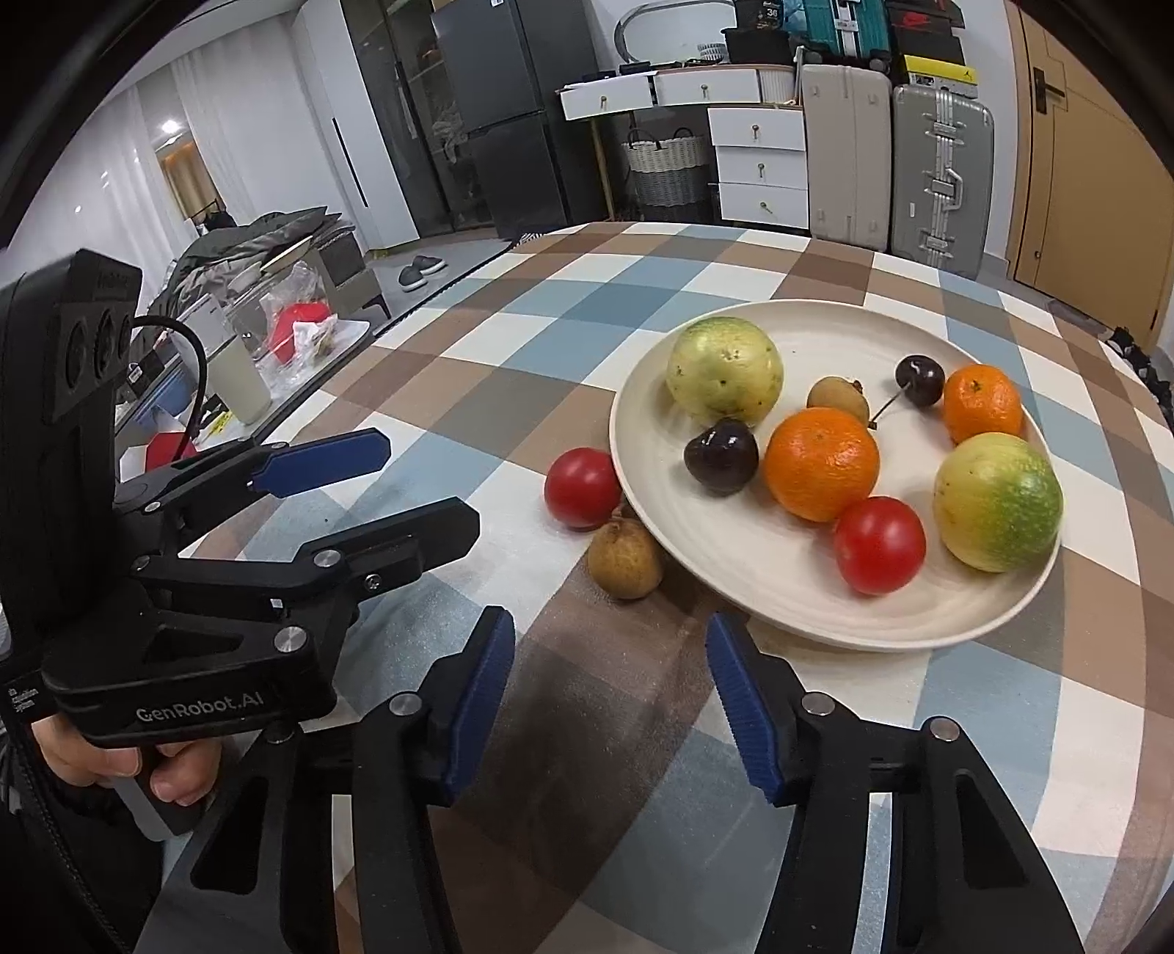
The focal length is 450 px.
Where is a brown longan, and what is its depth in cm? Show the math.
Pixel: (624, 559)
Edges: (596, 532), (654, 589)
Size in pixels = √((654 - 596)² + (589 - 532)²) = 81 px
Physical size ≈ 3.0 cm
Distance = focal length × physical size / size in pixels = 450 × 3.0 / 81 = 16.7 cm
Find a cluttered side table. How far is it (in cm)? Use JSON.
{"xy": [279, 345], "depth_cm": 68.2}
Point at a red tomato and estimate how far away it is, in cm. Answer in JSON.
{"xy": [582, 488], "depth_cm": 17.8}
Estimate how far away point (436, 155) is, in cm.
209.4
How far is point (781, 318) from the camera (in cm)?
24.8
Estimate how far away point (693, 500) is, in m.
0.191
